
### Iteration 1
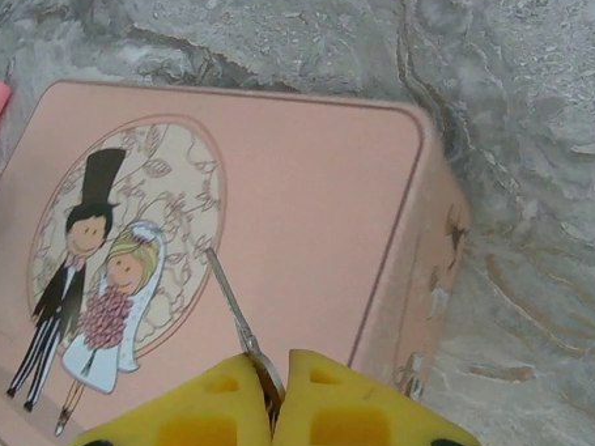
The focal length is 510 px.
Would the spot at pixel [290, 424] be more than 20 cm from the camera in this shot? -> no
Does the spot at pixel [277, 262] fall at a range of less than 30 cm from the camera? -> yes
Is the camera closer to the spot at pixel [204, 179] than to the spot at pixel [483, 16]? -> yes
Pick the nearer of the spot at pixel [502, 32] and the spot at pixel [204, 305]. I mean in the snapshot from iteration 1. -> the spot at pixel [204, 305]

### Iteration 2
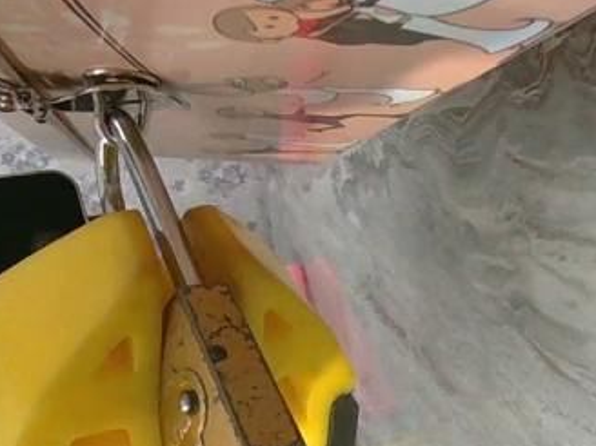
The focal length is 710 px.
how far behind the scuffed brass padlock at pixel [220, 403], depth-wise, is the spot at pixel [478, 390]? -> 17.7 cm
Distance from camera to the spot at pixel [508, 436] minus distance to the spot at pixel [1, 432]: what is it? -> 15.3 cm
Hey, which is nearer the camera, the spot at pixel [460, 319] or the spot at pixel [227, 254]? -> the spot at pixel [227, 254]
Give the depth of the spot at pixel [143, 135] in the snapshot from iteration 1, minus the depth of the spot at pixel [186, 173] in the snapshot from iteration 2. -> -49.5 cm

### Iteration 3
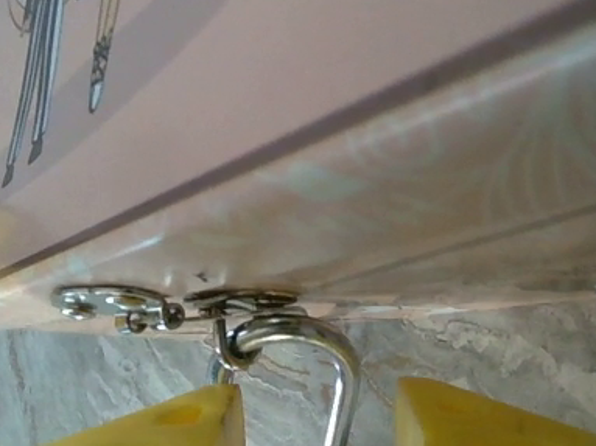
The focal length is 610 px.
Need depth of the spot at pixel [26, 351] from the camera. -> 35.4 cm
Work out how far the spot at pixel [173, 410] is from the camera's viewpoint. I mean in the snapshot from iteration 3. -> 8.2 cm
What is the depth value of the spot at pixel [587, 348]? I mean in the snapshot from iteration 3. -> 10.5 cm
